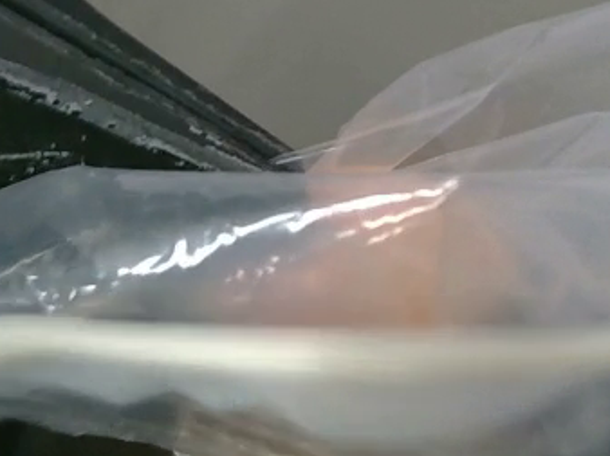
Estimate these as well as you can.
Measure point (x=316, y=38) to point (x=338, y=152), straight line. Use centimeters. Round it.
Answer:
4 cm
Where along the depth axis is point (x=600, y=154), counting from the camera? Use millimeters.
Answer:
175 mm
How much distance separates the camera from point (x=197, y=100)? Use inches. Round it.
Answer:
4 in
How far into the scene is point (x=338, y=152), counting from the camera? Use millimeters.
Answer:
209 mm
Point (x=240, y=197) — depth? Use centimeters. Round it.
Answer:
10 cm
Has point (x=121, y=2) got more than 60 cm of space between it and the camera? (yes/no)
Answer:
no
